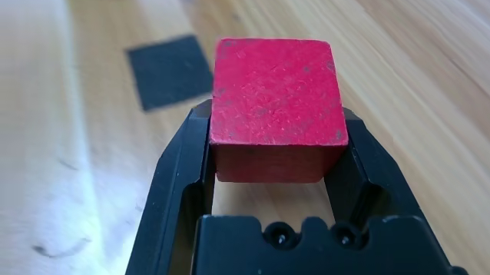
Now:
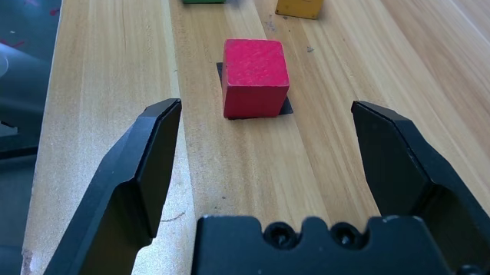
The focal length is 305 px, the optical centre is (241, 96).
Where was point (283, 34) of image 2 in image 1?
[204, 5]
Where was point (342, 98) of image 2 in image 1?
hidden
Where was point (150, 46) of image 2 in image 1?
[42, 44]
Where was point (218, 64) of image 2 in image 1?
[127, 51]
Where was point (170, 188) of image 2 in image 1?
[69, 211]
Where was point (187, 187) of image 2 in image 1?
[92, 205]
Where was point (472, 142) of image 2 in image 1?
[430, 86]
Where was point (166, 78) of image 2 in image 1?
[62, 78]
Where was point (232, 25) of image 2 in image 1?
[142, 5]
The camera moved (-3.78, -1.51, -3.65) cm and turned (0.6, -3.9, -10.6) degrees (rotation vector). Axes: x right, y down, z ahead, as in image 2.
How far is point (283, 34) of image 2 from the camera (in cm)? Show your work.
Match in image 1: (204, 5)
Lens distortion: small
Without the rotation = (204, 5) rotated by (-0.6, 3.9, 10.6) degrees = (242, 6)
Disparity in x = 242 - 283 = -41 px
Pixels from centre = 242 - 241 = 1 px
Depth = (focal length × move right - pixels from centre × move ahead) / disparity = (305 × (-3.78) - 1 × (-3.65)) / (-41) = (-1152.9 - (-3.65)) / (-41) = -1149.25 / (-41) = 28.0 cm
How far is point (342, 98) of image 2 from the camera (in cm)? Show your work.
Match in image 1: hidden, so can't triangulate
Estimated depth ≈ 24.2 cm
